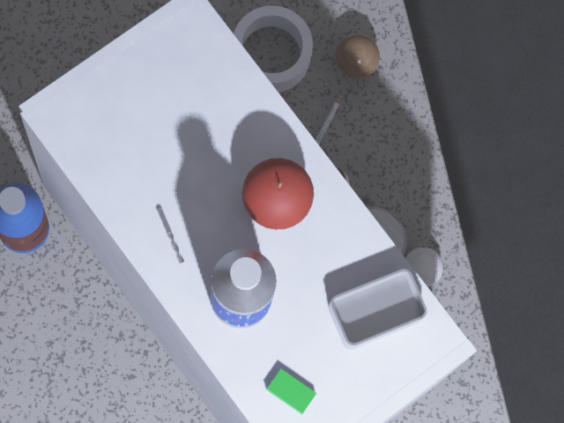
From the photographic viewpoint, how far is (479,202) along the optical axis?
10.633ft

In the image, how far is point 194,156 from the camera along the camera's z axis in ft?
6.496

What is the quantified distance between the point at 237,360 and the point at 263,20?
57.8 centimetres

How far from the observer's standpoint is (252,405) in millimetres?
1928

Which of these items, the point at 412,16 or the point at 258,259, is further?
the point at 412,16

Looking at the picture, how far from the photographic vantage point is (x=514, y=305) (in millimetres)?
3206

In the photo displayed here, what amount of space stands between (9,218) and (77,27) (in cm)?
32.0

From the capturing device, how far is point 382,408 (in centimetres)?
193.4

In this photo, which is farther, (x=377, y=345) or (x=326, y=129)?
(x=326, y=129)

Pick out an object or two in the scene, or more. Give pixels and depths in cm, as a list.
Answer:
- ball [426, 264]: 228.2 cm

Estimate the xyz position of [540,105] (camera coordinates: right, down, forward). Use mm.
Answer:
(457, -188, 3283)

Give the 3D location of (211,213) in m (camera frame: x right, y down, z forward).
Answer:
(-0.075, 0.002, 1.968)

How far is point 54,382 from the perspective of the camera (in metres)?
2.277

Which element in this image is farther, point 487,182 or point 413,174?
point 487,182

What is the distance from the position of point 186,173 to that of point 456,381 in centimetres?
52.1

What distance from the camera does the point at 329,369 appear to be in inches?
76.39

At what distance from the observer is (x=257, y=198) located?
191.0cm

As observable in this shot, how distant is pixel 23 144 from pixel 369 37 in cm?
45.7
